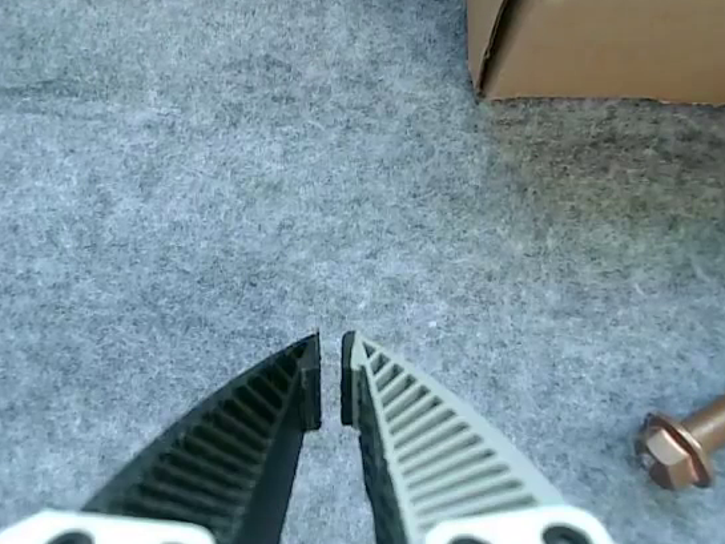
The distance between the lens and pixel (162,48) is 0.173 m.
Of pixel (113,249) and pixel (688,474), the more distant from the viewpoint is pixel (113,249).
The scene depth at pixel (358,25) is 0.171 m.
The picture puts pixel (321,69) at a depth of 0.170 m.
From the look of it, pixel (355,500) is 0.158 m from the camera.
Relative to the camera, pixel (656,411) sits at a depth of 0.157 m.
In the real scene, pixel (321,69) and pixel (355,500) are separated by 0.118 m, point to point.
